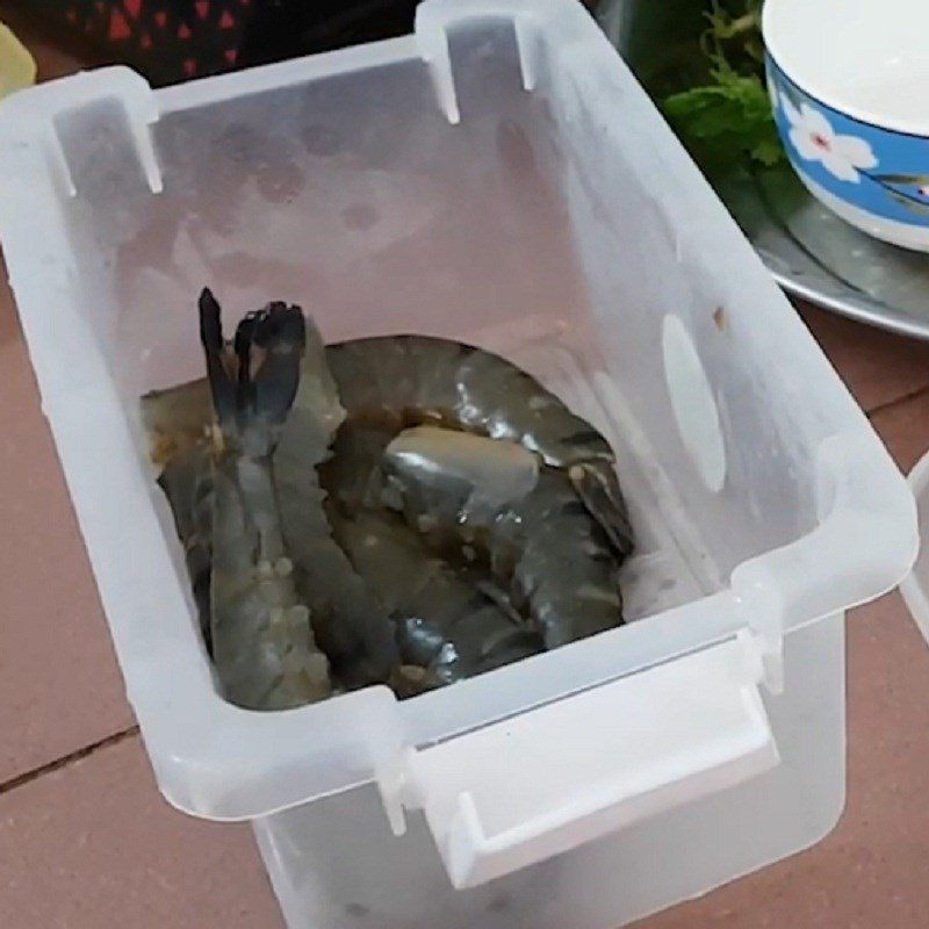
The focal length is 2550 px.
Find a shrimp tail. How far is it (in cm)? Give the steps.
Location: (604, 502)
Endpoints: (583, 461), (629, 553)
Apparent span = √((629 - 583)² + (553 - 461)²) = 103 px
True span ≈ 2.9 cm
Depth = focal length × true span / apparent span = 2550 × 2.9 / 103 = 71.8 cm
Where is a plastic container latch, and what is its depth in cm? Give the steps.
Location: (588, 762)
Endpoints: (400, 832), (762, 703)
Apparent span = √((762 - 400)² + (832 - 703)²) = 384 px
True span ≈ 8.4 cm
Depth = focal length × true span / apparent span = 2550 × 8.4 / 384 = 55.8 cm
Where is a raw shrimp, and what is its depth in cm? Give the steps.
Location: (252, 513)
Endpoints: (245, 318), (266, 708)
Apparent span = √((266 - 245)² + (708 - 318)²) = 391 px
True span ≈ 10.2 cm
Depth = focal length × true span / apparent span = 2550 × 10.2 / 391 = 66.5 cm
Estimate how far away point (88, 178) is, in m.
0.700
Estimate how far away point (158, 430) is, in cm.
71.0
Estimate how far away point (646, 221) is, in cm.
66.7
